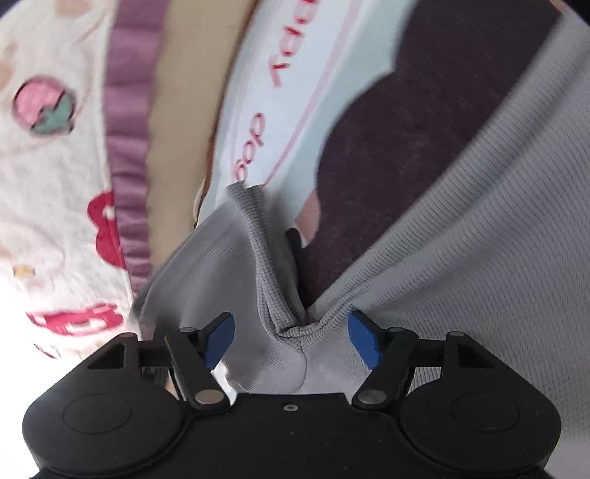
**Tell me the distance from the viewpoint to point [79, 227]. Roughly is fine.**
30 cm

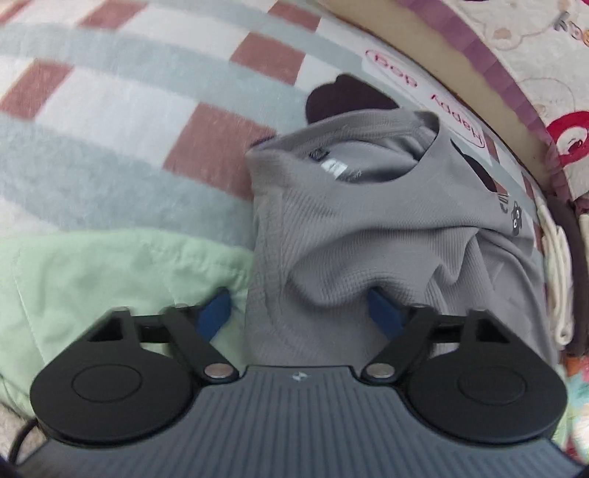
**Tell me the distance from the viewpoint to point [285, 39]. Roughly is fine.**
26 cm

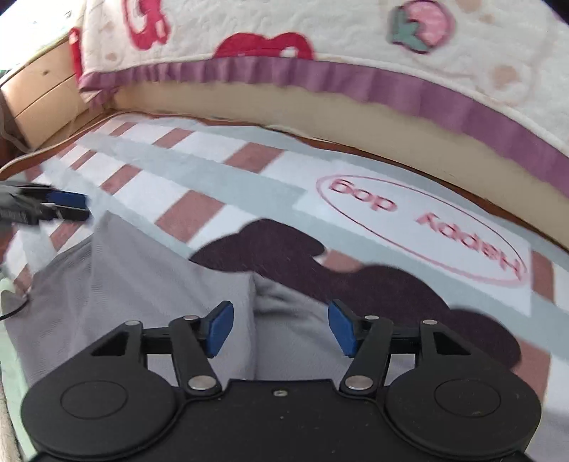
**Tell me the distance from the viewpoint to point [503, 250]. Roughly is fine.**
22 cm

